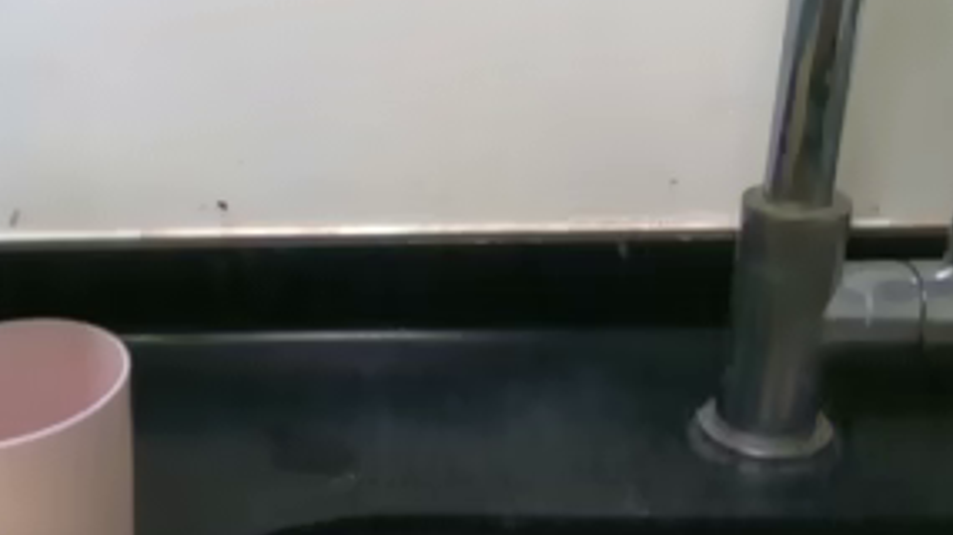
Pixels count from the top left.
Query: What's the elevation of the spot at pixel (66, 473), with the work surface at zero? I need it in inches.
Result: 2.8
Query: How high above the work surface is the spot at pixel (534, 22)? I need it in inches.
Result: 5.6
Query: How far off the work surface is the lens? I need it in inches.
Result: 9.8
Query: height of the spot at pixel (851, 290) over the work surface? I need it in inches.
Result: 2.7
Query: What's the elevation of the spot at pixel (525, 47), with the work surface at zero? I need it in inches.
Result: 5.2
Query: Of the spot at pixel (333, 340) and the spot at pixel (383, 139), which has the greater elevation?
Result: spot at pixel (383, 139)
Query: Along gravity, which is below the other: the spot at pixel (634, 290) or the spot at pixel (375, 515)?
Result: spot at pixel (375, 515)
